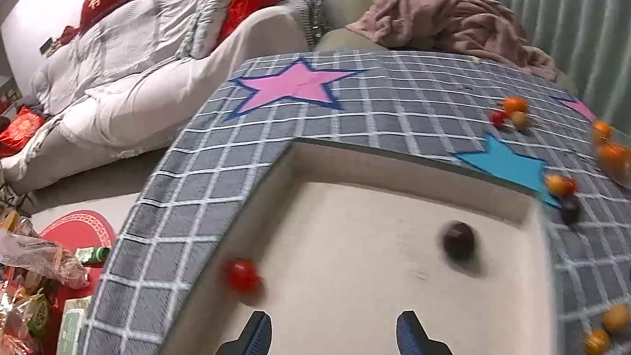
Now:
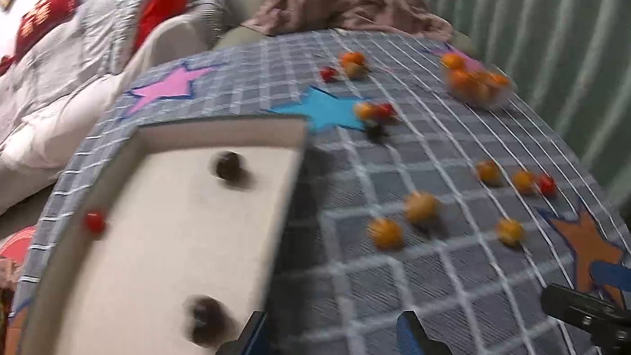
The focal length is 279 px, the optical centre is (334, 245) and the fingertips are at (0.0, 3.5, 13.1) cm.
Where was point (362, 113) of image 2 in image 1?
[553, 185]
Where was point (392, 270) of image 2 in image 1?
out of view
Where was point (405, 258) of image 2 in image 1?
out of view
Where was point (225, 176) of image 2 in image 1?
[451, 251]
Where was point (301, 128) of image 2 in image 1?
[532, 206]
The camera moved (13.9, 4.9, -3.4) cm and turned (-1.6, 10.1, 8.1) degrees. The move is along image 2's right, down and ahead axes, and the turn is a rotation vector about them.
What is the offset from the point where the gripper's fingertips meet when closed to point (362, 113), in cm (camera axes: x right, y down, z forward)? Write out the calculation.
Match in image 1: (553, 185)
Lens distortion: too large to triangulate
Depth by eye ≈ 27.2 cm
Right of the camera ≈ 3.0 cm
Down from the camera ≈ -14.1 cm
Offset = (right, down, depth) - fingertips = (3.0, -14.1, 27.2) - (0.0, 3.5, 13.1) = (3.0, -17.6, 14.1) cm
Between the fingers? no
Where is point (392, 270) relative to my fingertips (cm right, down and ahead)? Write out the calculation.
Match in image 1: out of view, so can't triangulate
Depth by eye ≈ 18.5 cm
Right of the camera = (x - centre x) * depth / focal length = (392 - 334) * 18.5 / 279 = 3.8 cm
Down from the camera = (y - centre y) * depth / focal length = (270 - 245) * 18.5 / 279 = 1.7 cm
Offset = (right, down, depth) - fingertips = (3.8, 1.7, 18.5) - (0.0, 3.5, 13.1) = (3.8, -1.8, 5.4) cm
Between the fingers? no
